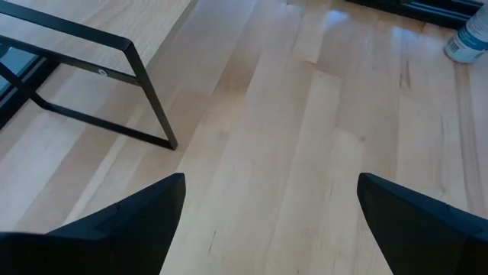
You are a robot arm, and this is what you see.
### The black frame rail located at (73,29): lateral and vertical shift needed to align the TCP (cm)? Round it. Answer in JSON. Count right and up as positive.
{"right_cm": -13, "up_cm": 7}

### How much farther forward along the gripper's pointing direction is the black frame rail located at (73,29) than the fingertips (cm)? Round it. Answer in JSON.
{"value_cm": 9}

